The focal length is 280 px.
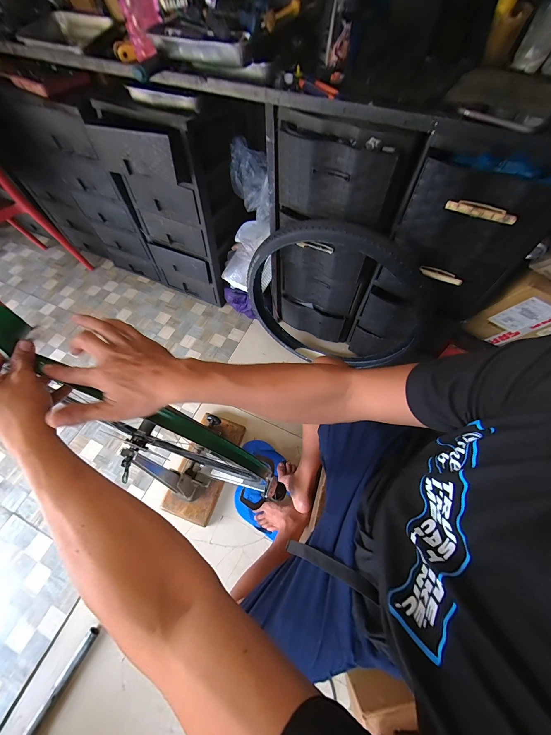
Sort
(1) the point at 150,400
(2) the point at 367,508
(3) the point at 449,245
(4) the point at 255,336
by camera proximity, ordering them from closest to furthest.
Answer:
(1) the point at 150,400, (2) the point at 367,508, (3) the point at 449,245, (4) the point at 255,336

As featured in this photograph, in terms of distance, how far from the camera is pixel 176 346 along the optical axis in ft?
4.44

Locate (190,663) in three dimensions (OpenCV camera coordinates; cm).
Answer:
(-5.9, 20.4, 19.1)

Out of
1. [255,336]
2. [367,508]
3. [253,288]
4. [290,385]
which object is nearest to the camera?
[290,385]

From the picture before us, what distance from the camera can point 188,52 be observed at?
1.987 feet

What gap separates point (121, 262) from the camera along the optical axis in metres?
1.55

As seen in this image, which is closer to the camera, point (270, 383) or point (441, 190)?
point (270, 383)

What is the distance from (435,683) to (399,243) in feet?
2.70

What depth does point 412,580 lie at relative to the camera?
265mm

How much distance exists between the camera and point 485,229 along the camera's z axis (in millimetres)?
624

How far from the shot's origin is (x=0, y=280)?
5.154 ft

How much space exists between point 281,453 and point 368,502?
1.985 feet

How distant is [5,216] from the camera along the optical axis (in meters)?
1.29

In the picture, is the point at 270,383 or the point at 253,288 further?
the point at 253,288

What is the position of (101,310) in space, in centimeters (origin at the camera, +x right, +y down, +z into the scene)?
(-92.8, -30.4, 147.6)

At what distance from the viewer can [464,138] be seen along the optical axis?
56.4 centimetres

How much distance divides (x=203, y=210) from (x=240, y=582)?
117.4cm

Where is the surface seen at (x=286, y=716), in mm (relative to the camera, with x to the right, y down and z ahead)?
(6, 205, 162)

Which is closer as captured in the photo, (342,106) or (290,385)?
(290,385)

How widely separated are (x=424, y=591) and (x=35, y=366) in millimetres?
492

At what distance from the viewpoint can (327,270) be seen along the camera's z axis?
963 mm

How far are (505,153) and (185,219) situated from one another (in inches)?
38.09

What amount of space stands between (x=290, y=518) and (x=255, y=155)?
1.28 meters
